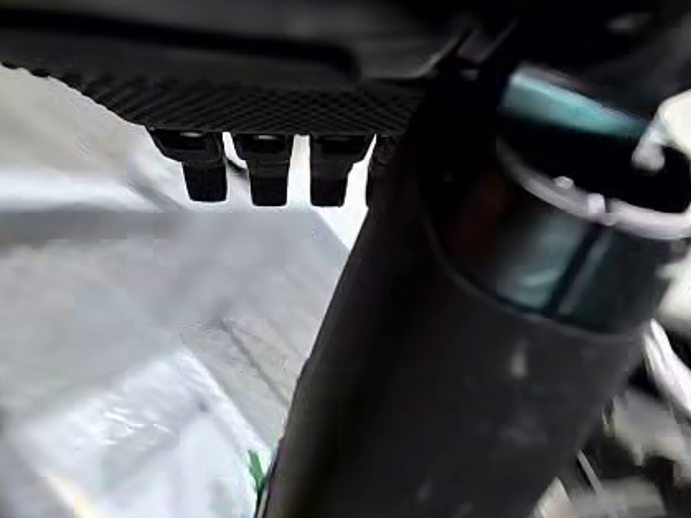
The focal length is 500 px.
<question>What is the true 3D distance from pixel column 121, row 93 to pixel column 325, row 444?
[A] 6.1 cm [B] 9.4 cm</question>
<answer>[A] 6.1 cm</answer>
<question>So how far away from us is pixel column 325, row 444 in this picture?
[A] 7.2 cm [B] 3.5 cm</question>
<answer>[A] 7.2 cm</answer>
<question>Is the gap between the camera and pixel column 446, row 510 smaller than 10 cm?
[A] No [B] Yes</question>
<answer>[B] Yes</answer>
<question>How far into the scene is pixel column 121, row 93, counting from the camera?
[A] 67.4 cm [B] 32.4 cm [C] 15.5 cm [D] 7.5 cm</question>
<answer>[D] 7.5 cm</answer>
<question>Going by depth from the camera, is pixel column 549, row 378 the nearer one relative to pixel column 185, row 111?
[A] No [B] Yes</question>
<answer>[B] Yes</answer>
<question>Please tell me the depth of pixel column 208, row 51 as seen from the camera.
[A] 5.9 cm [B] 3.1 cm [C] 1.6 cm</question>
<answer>[A] 5.9 cm</answer>
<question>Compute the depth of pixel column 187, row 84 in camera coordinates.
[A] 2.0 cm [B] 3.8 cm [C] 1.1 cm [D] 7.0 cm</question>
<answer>[D] 7.0 cm</answer>
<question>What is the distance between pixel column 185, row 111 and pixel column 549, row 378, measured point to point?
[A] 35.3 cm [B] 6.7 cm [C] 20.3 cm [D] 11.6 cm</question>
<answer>[B] 6.7 cm</answer>
